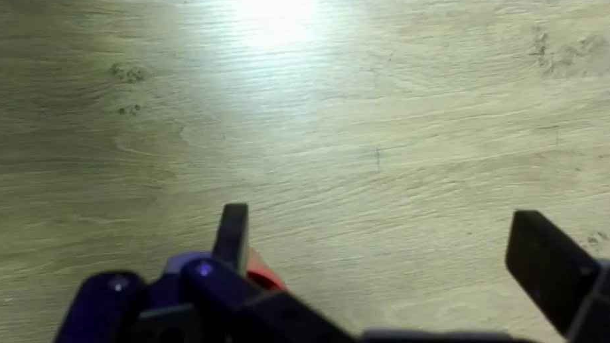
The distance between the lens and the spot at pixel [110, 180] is 14.2 inches.
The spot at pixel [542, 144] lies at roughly 16.3 inches from the camera.
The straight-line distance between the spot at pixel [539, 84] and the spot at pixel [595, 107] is 2.1 inches.
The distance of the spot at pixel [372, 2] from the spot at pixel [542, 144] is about 7.2 inches.
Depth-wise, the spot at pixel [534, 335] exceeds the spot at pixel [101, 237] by 2.4 inches.
